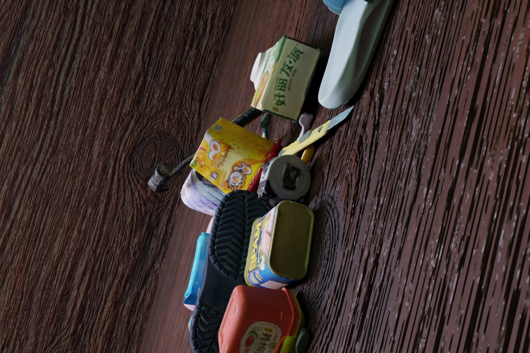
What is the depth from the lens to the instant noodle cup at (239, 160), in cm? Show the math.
Edges: (252, 132), (212, 184)
Physical size across the line of sight: about 10.8 cm
Size in pixels = sqrt((252 - 212)^2 + (184 - 132)^2) = 66 px
Focal length: about 500 px
Distance = focal length * physical size / size in pixels = 500 * 10.8 / 66 = 81.8 cm
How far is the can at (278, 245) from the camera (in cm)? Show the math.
Edges: (279, 202), (278, 288)
Physical size across the line of sight: about 10.8 cm
Size in pixels = sqrt((279 - 278)^2 + (288 - 202)^2) = 86 px
Distance = focal length * physical size / size in pixels = 500 * 10.8 / 86 = 62.8 cm
